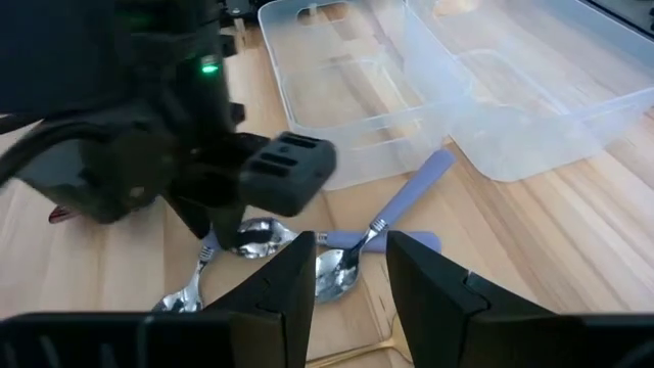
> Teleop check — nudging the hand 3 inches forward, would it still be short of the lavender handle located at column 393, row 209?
yes
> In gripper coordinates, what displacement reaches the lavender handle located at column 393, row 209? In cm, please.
Go 4.6 centimeters to the right, 5.6 centimeters down and 14.9 centimeters forward.
